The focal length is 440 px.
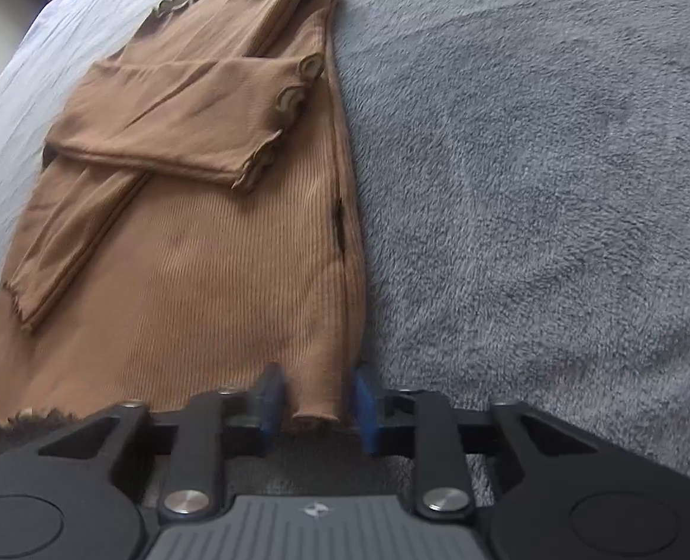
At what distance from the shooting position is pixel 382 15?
0.25 m

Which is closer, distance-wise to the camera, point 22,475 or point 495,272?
point 22,475

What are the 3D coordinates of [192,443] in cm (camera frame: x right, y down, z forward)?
(-2.8, 3.0, 7.4)

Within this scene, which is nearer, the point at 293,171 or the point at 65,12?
the point at 293,171

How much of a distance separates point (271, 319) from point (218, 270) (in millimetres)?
44

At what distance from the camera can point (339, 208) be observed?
0.624 ft

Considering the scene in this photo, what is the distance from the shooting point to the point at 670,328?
0.384 ft

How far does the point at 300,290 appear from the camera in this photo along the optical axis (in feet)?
0.59

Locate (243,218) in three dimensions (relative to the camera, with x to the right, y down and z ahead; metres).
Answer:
(-0.051, -0.031, 0.217)

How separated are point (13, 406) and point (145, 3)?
60.7cm

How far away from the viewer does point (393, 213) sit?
0.18m

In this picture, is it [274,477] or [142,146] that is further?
[142,146]

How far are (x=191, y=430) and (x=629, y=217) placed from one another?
15.8cm

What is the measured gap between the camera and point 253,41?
0.898ft

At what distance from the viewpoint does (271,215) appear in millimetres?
209

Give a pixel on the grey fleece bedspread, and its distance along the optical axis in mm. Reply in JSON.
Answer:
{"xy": [588, 160], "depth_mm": 155}

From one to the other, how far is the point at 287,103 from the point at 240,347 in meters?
0.13

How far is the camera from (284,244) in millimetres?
196
